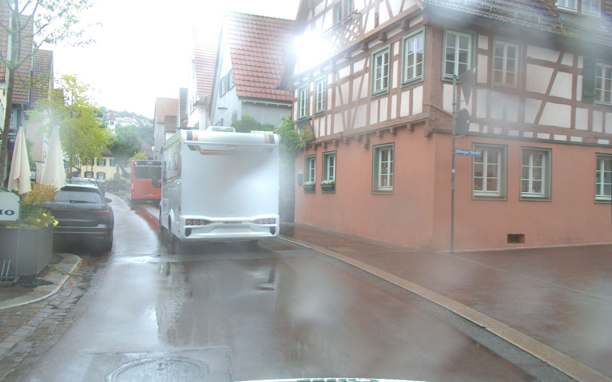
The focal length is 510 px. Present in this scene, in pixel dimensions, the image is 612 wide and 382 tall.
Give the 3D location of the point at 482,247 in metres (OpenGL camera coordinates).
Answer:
(4.15, -1.39, -12.47)

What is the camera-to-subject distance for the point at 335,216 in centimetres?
1690

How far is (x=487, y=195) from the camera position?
41.5 feet

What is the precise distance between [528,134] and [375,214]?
4.44 meters

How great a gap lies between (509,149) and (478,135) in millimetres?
1010

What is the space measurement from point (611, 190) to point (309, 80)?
10.3 m

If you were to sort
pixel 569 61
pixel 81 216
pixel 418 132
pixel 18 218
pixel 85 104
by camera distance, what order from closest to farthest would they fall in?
pixel 18 218, pixel 81 216, pixel 418 132, pixel 569 61, pixel 85 104

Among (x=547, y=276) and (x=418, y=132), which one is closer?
(x=547, y=276)

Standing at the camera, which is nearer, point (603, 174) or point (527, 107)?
point (527, 107)

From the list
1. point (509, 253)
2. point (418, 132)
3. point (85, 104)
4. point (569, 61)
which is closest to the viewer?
point (509, 253)

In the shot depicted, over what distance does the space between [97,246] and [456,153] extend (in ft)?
26.4

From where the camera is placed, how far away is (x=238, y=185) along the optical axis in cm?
1118

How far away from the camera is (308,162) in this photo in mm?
19341

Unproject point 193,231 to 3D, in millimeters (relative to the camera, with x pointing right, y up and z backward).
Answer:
(-2451, -870, -10766)

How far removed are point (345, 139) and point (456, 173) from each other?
4737 millimetres

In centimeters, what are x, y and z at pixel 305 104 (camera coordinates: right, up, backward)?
(-20, 298, -1923)

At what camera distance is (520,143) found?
13020 millimetres

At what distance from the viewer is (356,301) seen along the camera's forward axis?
6.79m

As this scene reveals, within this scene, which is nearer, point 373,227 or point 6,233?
point 6,233

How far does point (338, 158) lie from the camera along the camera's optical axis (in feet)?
55.0

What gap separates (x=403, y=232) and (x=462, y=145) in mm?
2605

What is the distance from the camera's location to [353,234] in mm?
15616

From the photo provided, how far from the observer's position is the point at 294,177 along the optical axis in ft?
67.1
